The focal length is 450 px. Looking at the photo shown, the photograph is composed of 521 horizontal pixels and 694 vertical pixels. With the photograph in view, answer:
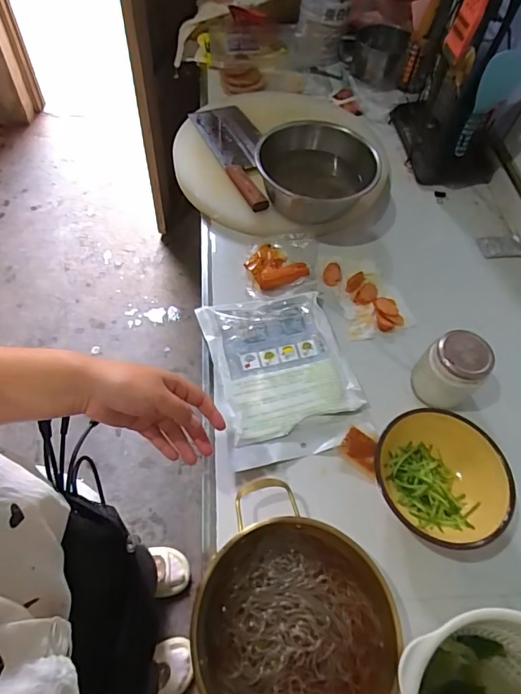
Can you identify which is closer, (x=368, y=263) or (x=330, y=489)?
(x=330, y=489)

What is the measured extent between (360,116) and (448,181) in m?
0.275

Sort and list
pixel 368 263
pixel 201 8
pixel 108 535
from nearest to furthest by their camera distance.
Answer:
pixel 108 535 → pixel 368 263 → pixel 201 8

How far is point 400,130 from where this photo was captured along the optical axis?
107.4cm

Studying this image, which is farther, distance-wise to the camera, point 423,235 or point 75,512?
point 423,235

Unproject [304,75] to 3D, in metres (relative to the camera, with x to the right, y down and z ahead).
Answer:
(0.115, -0.712, 1.155)

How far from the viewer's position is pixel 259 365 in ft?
2.269

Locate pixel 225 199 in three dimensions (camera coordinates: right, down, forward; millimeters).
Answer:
(-69, -293, 874)

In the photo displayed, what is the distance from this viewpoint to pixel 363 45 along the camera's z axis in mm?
1154

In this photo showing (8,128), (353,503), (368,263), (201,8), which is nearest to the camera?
(353,503)

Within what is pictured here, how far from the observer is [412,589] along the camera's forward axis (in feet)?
1.852

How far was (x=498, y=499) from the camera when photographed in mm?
584

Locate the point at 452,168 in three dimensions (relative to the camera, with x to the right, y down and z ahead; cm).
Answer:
(43.6, -40.7, 101.6)

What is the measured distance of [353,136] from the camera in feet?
2.780

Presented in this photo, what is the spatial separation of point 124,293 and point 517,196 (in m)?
1.499

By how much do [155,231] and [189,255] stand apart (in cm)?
19.1

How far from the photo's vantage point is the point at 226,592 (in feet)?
1.700

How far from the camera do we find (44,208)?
6.700 ft

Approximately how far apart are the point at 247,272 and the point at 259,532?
45.9cm

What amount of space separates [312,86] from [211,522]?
43.01 inches

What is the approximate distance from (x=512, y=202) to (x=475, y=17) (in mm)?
360

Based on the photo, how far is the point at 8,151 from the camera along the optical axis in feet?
7.234

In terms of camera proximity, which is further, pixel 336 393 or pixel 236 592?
pixel 336 393
